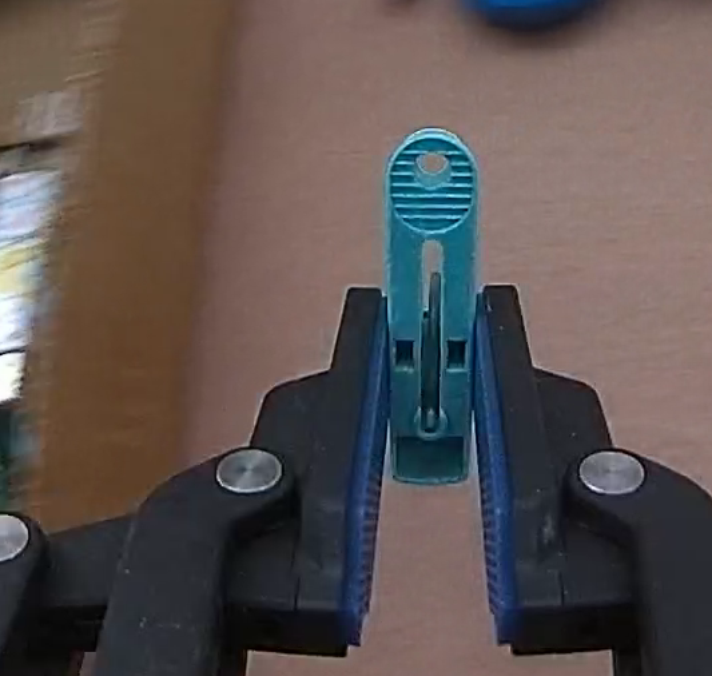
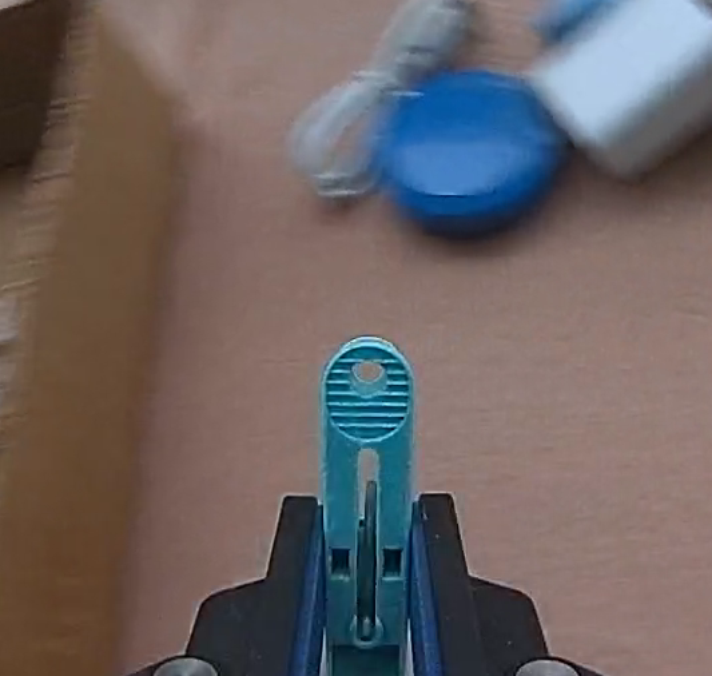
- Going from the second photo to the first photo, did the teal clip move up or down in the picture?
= up
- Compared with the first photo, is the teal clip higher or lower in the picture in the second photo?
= lower
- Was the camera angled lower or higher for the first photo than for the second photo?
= lower
